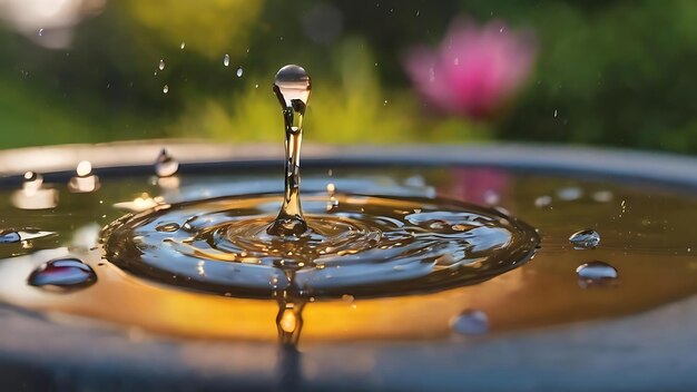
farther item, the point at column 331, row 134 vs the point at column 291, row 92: point at column 331, row 134
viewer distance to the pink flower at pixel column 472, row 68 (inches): 30.6
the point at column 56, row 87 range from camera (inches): 37.2
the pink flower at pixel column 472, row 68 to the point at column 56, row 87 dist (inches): 11.7
